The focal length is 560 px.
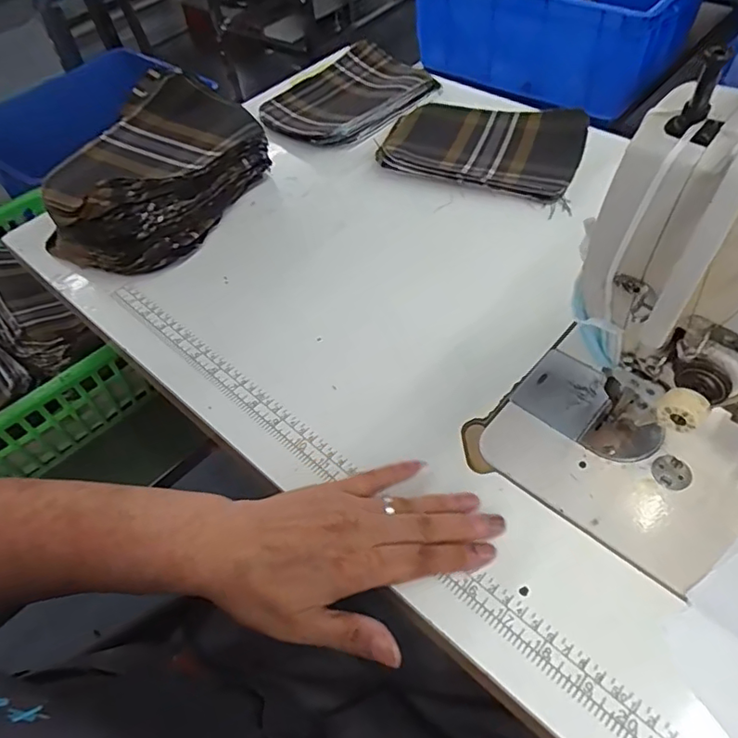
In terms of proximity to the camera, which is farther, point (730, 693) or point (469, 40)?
point (469, 40)

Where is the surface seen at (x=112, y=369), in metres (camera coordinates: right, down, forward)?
(-0.304, 0.001, 0.659)

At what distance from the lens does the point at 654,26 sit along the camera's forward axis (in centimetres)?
105.3

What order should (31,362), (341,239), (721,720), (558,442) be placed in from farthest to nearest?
(31,362)
(341,239)
(558,442)
(721,720)

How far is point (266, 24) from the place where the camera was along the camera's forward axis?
246.8 cm

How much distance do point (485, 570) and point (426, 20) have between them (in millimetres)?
1234

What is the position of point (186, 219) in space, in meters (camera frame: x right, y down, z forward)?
(-0.168, -0.138, 0.513)

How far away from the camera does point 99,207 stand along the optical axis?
456 millimetres

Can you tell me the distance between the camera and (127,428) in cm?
77.7

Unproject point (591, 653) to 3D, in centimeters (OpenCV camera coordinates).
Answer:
(12.4, 15.7, 30.8)

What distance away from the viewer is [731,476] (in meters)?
0.364

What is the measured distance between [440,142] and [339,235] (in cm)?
18.3

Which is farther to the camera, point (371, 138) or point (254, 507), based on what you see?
point (371, 138)

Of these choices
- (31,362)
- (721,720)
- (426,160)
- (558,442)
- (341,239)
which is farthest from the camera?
(31,362)

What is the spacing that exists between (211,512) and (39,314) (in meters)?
0.471

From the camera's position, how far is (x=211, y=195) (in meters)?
0.524

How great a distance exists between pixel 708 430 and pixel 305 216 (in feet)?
1.305

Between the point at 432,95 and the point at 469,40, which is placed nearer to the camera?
the point at 432,95

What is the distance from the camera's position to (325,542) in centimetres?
32.0

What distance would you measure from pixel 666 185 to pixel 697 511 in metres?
0.223

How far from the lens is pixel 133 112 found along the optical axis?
22.08 inches

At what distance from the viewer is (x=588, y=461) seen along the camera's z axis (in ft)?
1.249

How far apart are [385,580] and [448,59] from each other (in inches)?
49.22
